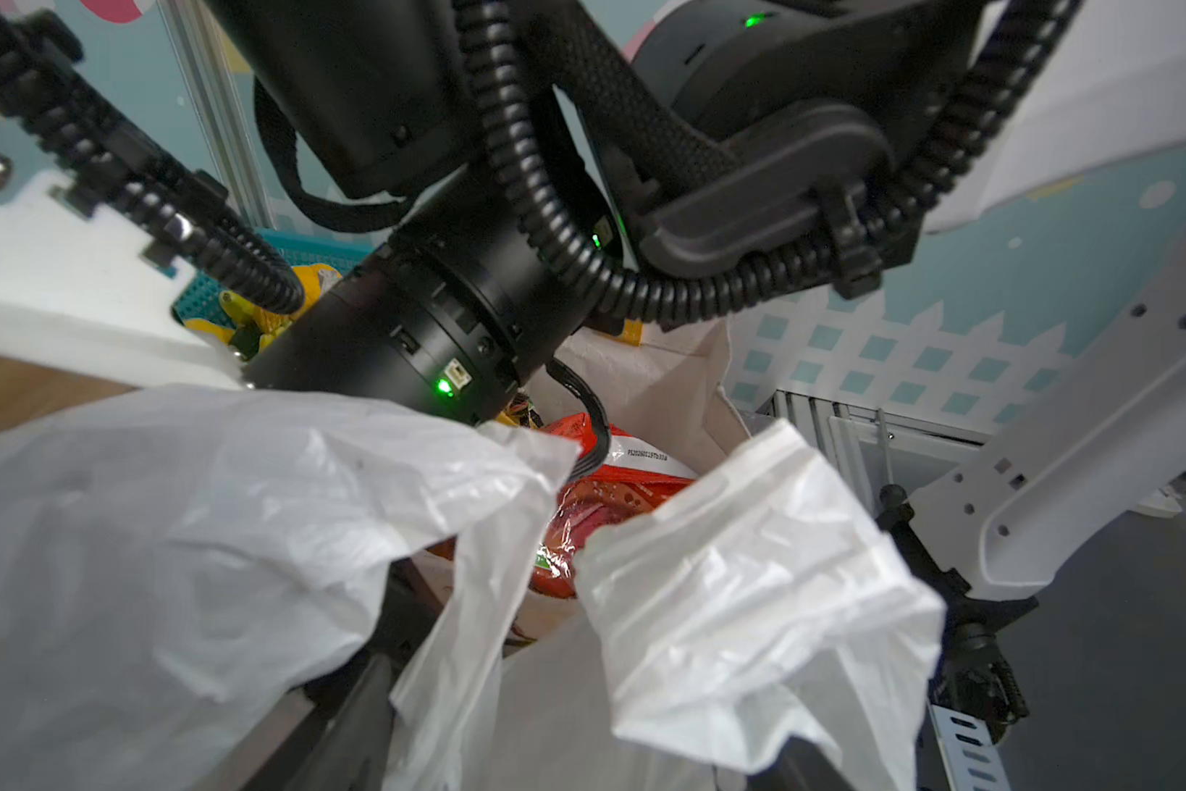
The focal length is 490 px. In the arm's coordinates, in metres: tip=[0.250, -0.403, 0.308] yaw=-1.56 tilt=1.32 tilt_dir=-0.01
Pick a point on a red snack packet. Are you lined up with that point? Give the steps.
Red snack packet: at (643, 475)
Where the gripper would land if it went straight down: below the image
Error right in the image ~ 0.069 m
Error up in the image ~ 0.163 m
Image right, in the arm's axes = (cos(yaw), sin(yaw)) = (cos(-1.56), sin(-1.56)) = (0.011, -1.000)
Image up, in the arm's axes = (-sin(yaw), cos(yaw)) = (1.000, 0.011)
Move = error right * image right + error up * image up = 0.069 * (0.011, -1.000) + 0.163 * (1.000, 0.011) = (0.164, -0.067) m
Goal = tip + move = (0.250, -0.403) + (0.164, -0.067) = (0.414, -0.470) m
Length of the move = sqrt(0.164**2 + (-0.067)**2) = 0.177 m
Lined up (within 0.02 m)? 0.177 >= 0.02, so no
